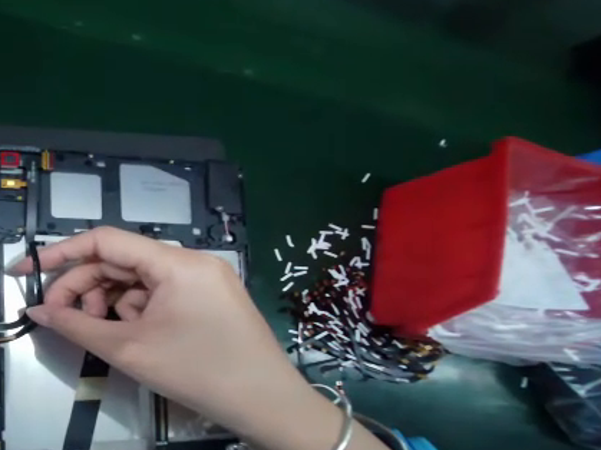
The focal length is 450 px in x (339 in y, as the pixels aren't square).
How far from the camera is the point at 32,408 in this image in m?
0.167

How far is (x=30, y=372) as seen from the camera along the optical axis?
0.172 metres

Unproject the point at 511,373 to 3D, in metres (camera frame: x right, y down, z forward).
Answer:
(0.139, 0.146, 0.443)

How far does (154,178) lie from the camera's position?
25.2 centimetres

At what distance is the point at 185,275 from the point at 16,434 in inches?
4.81

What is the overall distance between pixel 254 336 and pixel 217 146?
6.52 inches

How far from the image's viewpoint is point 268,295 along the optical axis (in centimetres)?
31.0

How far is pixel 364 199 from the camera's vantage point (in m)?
0.392

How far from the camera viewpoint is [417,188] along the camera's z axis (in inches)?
14.84

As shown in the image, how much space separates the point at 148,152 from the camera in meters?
0.254

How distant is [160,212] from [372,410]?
0.749ft

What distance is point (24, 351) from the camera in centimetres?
17.3

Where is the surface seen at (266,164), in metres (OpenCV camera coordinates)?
(-0.019, -0.053, 0.344)

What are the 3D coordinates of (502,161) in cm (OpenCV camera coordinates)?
(8.8, -3.9, 34.0)

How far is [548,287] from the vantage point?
37.2 cm
